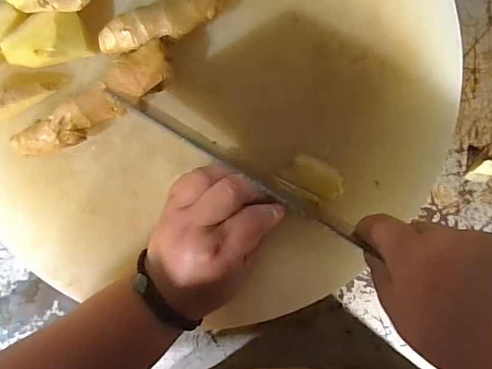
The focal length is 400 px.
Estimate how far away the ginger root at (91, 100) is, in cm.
31.8
